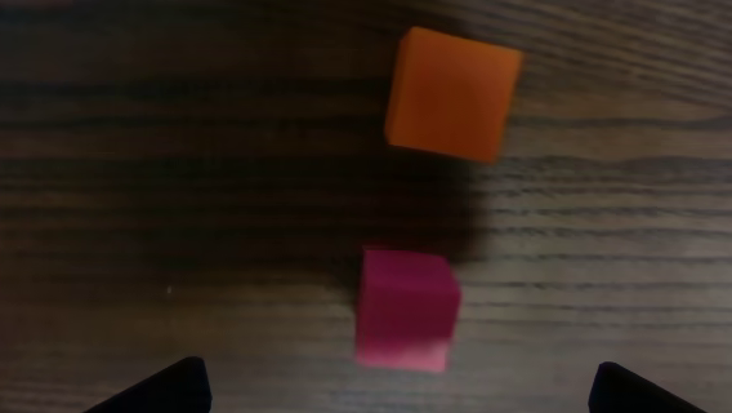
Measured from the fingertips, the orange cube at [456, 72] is 7.2 cm away.
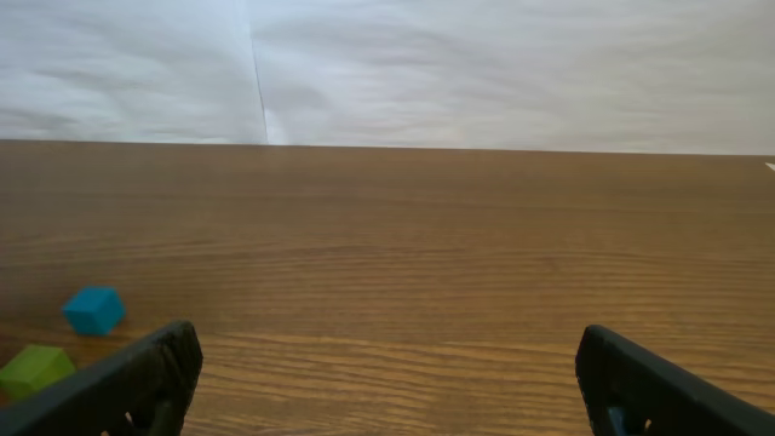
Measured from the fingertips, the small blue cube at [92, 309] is 31.1 cm away.
